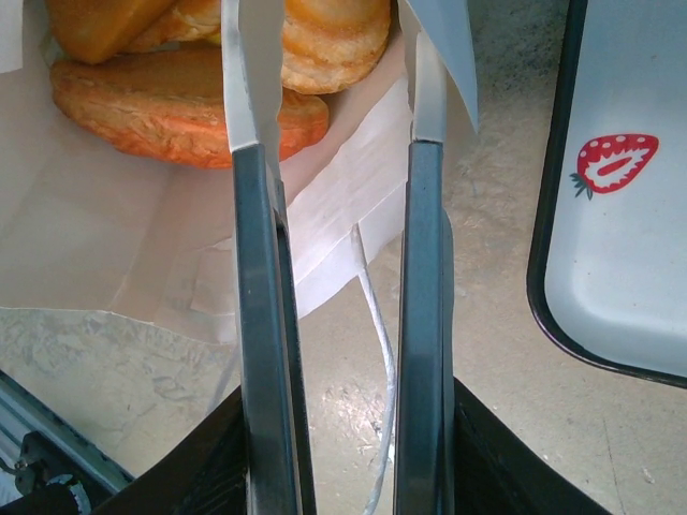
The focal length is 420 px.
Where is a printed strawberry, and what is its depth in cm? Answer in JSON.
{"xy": [612, 160], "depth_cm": 22.3}
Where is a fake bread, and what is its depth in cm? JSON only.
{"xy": [156, 104], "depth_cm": 18.2}
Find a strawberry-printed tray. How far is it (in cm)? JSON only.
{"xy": [607, 274], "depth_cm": 22.4}
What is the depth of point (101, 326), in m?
0.414
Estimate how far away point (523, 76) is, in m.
0.245
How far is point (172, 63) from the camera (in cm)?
19.6
